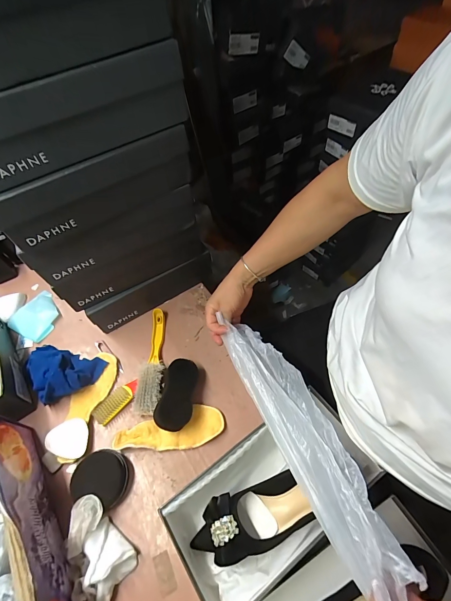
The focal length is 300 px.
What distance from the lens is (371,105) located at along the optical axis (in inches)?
36.59

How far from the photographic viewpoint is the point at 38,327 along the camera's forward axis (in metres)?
0.70

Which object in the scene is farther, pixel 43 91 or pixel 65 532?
pixel 65 532

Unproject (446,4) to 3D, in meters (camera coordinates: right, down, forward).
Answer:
(0.921, -1.234, 1.242)

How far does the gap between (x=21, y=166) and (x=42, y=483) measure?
1.635ft

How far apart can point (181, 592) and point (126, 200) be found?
596 mm

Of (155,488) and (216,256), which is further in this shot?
(216,256)

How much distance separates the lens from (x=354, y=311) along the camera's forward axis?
43.0cm

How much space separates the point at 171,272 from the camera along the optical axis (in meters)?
0.67

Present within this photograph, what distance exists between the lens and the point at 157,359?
2.092 ft

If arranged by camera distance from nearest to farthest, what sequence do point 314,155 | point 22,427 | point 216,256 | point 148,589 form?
point 148,589 < point 22,427 < point 216,256 < point 314,155

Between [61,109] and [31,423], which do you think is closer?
[61,109]

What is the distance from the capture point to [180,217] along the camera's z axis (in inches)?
22.07

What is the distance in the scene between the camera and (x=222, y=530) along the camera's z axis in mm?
419

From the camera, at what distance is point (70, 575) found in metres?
0.44

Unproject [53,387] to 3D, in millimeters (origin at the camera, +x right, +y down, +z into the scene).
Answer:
(-332, 168, 574)

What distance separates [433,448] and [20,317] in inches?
32.06

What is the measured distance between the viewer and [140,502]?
0.51 meters

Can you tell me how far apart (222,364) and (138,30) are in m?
0.61

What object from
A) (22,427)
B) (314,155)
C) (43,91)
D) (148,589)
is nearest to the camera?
(43,91)

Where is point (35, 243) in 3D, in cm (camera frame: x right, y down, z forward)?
(-28.4, -8.5, 44.4)

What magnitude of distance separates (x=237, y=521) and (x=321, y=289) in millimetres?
1258

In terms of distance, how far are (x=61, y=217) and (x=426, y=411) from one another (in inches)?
20.09
